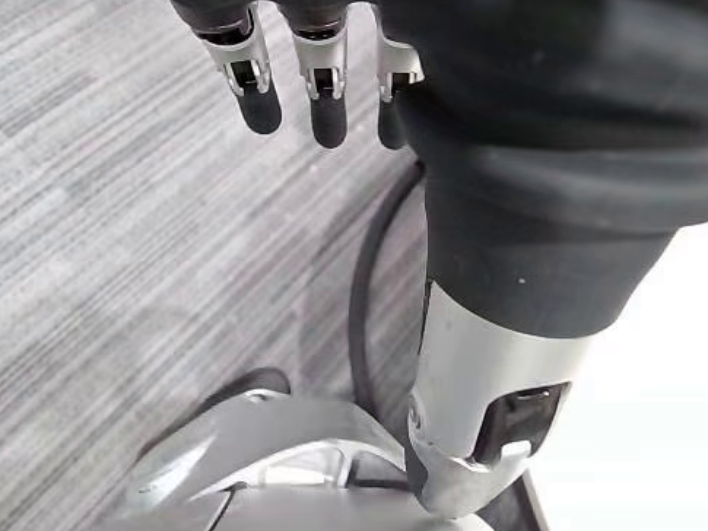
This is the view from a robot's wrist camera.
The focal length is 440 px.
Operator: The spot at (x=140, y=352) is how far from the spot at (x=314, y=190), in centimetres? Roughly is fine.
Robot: 30 centimetres
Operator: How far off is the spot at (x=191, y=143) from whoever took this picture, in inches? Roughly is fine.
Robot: 24 inches
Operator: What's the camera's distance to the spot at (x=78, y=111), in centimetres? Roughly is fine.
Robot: 58 centimetres
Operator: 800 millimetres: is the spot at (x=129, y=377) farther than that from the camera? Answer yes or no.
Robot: No
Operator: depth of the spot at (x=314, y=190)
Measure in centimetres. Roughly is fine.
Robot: 62 centimetres
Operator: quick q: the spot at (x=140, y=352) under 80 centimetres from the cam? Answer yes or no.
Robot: Yes
